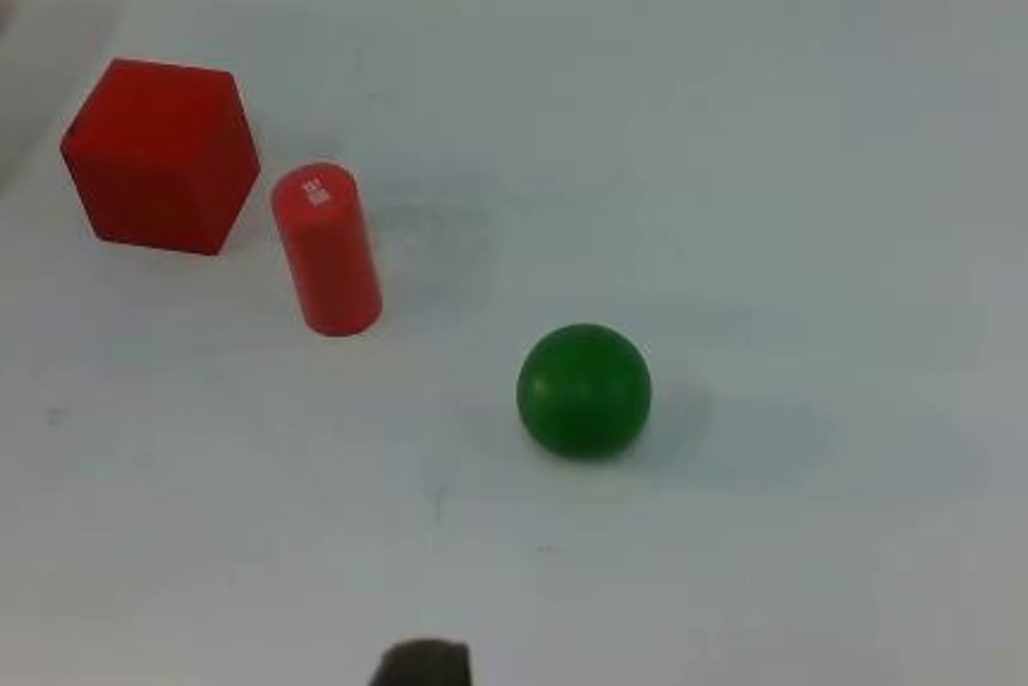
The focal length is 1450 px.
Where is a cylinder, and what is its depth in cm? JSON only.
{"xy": [326, 247], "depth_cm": 48.1}
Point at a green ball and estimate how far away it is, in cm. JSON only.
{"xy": [584, 393], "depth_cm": 45.3}
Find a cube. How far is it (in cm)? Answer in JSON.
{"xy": [158, 158], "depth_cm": 50.8}
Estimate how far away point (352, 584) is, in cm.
45.1
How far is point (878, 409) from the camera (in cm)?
48.6
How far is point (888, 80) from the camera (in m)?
0.60
